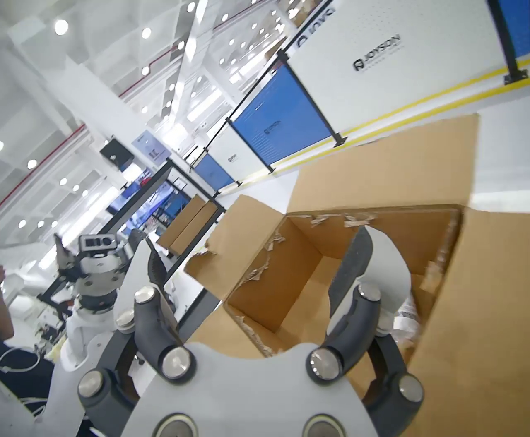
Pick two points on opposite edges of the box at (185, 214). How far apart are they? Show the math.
True span ≈ 29.3 cm
Opposite edges: (161, 246), (200, 197)
Apparent span = √((200 − 161)² + (246 − 197)²) = 63 px
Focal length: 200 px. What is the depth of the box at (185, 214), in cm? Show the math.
Distance from the camera = focal length × true span / apparent span = 200 × 29.3 / 63 = 93.0 cm
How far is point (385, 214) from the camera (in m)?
0.267
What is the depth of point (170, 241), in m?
0.941
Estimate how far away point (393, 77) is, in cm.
158.6
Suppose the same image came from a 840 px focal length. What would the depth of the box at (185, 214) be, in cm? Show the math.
Distance from the camera = focal length × true span / apparent span = 840 × 29.3 / 63 = 390.7 cm
